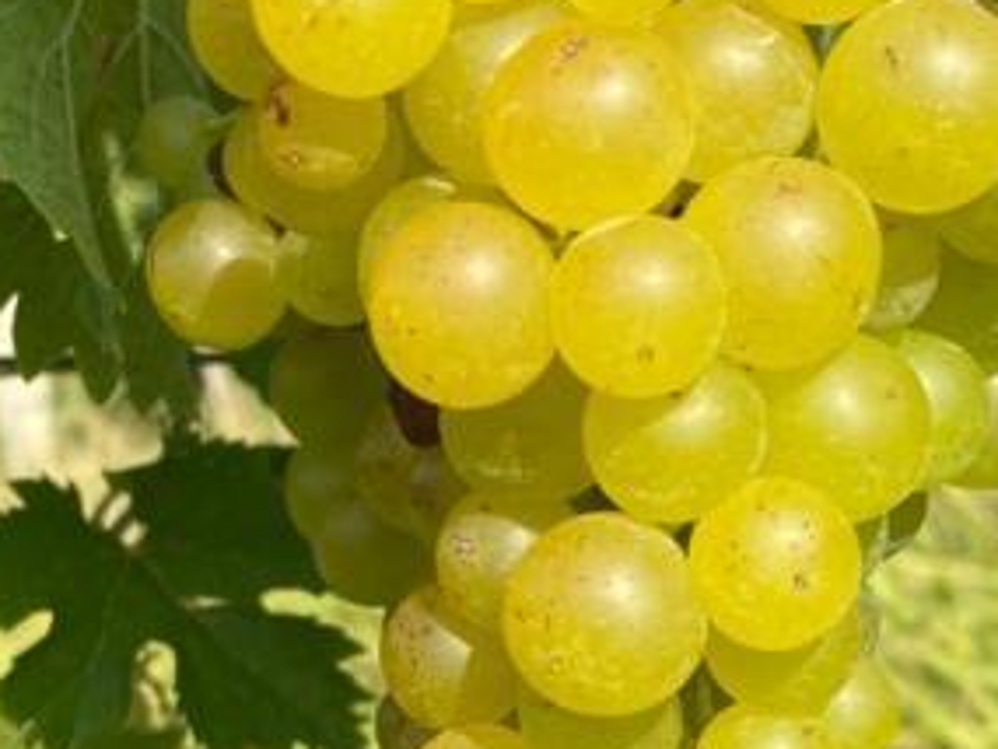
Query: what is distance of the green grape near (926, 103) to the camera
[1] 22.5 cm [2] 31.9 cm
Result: [2] 31.9 cm
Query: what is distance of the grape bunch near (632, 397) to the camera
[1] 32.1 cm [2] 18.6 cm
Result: [1] 32.1 cm
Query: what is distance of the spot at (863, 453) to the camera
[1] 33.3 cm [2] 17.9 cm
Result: [1] 33.3 cm
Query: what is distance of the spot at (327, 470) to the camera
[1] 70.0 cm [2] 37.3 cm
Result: [2] 37.3 cm
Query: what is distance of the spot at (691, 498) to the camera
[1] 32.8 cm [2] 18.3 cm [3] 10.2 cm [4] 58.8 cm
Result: [1] 32.8 cm
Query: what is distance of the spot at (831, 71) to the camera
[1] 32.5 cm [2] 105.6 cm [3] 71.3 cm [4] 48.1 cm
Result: [1] 32.5 cm
